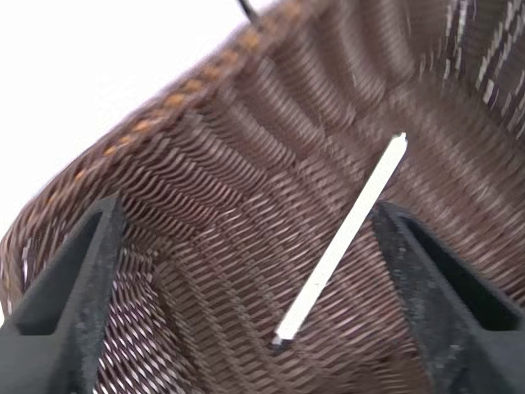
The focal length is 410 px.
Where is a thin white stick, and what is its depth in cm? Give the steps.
Location: (342, 238)
Opposite edges: (275, 348), (405, 136)
Apparent size = sqrt((405 - 275)**2 + (348 - 136)**2) = 249 px
Physical size ~ 14.8 cm
Distance = focal length * physical size / apparent size = 410 * 14.8 / 249 = 24.4 cm
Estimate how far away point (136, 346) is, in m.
0.249
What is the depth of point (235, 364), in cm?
25.6
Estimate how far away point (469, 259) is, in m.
0.216
